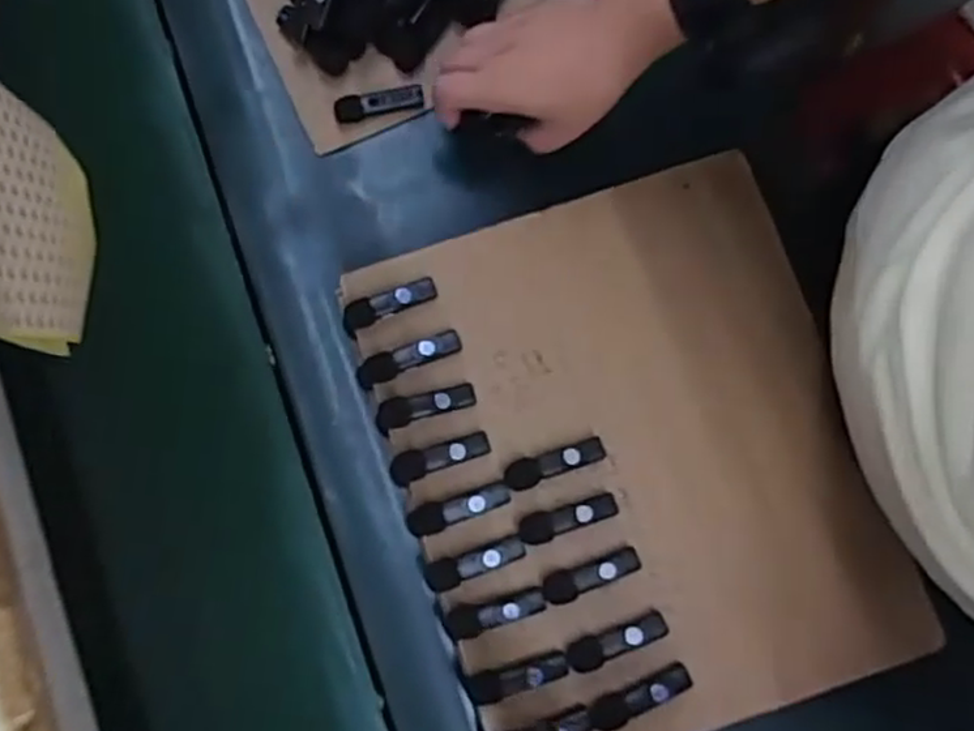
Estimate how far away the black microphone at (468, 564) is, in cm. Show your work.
Edge pixels: (426, 582), (522, 541)
Real size across the view ≈ 6.7 cm
Apparent size = √((522 − 426)² + (582 − 541)²) = 104 px
Focal length ≈ 870 px
Depth = focal length × real size / apparent size = 870 × 6.7 / 104 = 56.0 cm
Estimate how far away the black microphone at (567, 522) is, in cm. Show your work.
Edge pixels: (517, 535), (616, 502)
Real size across the view ≈ 6.7 cm
Apparent size = √((616 − 517)² + (535 − 502)²) = 104 px
Depth = focal length × real size / apparent size = 870 × 6.7 / 104 = 56.0 cm
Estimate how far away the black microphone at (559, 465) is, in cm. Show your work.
Edge pixels: (503, 482), (603, 444)
Real size across the view ≈ 7.0 cm
Apparent size = √((603 − 503)² + (482 − 444)²) = 107 px
Depth = focal length × real size / apparent size = 870 × 7.0 / 107 = 56.9 cm
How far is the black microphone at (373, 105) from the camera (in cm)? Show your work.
Edge pixels: (333, 111), (424, 96)
Real size across the view ≈ 6.7 cm
Apparent size = √((424 − 333)² + (111 − 96)²) = 92 px
Depth = focal length × real size / apparent size = 870 × 6.7 / 92 = 63.4 cm
